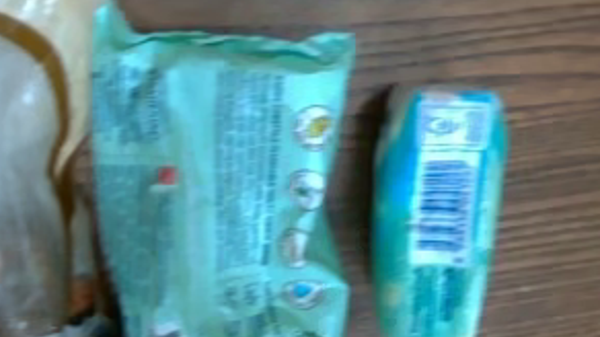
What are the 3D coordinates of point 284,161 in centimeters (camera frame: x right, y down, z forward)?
(-0.4, -0.2, 18.8)

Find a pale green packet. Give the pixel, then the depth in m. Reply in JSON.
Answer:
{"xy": [220, 210], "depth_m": 0.191}

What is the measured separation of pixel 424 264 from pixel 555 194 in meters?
0.08

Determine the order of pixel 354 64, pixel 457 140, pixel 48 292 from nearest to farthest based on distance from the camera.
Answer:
pixel 457 140
pixel 48 292
pixel 354 64

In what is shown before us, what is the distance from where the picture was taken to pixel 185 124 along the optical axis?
0.602 feet

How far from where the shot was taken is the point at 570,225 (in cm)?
23.3

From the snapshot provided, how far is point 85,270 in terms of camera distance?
0.661 ft

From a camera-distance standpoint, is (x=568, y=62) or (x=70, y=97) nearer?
(x=70, y=97)

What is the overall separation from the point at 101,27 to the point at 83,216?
0.06 m

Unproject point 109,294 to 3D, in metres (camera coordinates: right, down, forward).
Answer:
(-0.056, 0.038, 0.206)

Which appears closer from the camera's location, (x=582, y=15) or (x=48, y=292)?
(x=48, y=292)

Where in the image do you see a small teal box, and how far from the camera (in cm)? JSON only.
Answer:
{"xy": [440, 218], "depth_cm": 17.5}

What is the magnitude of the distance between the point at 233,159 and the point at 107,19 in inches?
2.05

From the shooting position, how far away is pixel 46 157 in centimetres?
19.4

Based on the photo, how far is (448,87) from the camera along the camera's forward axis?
0.728 ft

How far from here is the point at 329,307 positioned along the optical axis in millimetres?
203

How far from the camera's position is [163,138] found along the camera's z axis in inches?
7.25

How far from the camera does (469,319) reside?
0.18 m

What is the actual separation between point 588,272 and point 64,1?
0.20 metres
